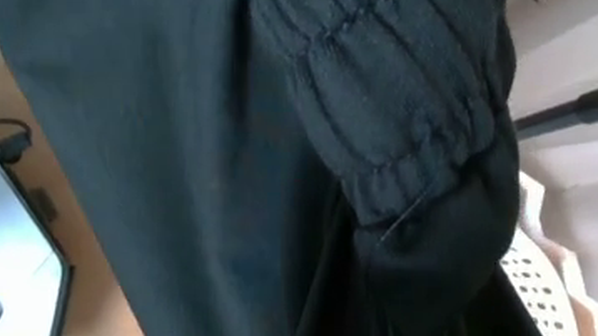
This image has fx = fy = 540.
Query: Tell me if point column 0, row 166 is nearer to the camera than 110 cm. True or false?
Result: True.
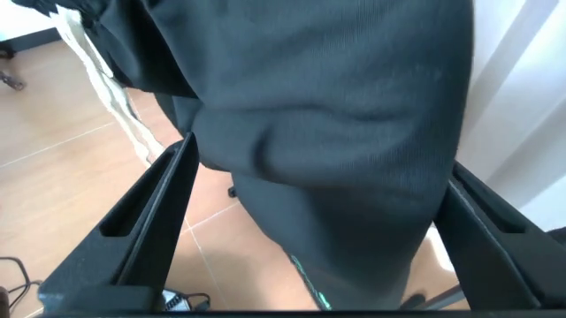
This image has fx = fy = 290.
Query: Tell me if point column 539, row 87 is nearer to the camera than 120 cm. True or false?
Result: True.
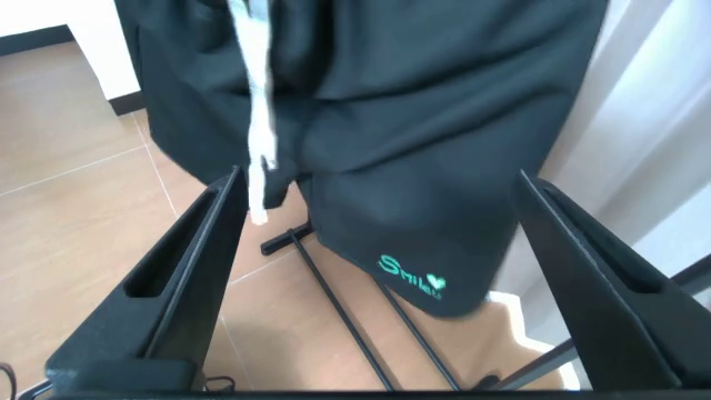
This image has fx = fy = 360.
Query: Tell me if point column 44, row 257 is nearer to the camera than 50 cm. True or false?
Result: False.
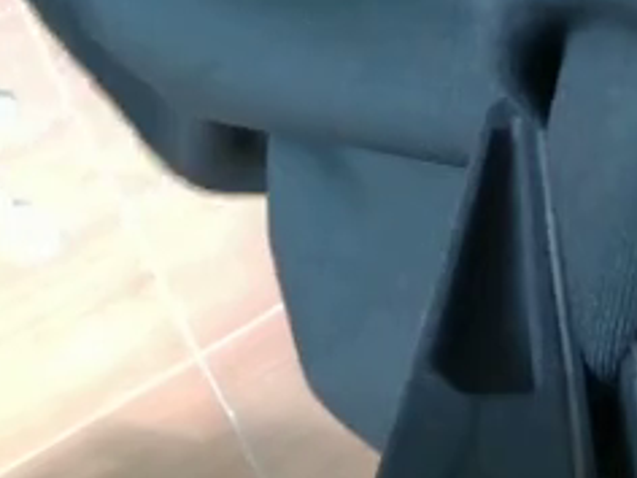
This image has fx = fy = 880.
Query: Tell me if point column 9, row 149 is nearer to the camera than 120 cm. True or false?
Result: False.
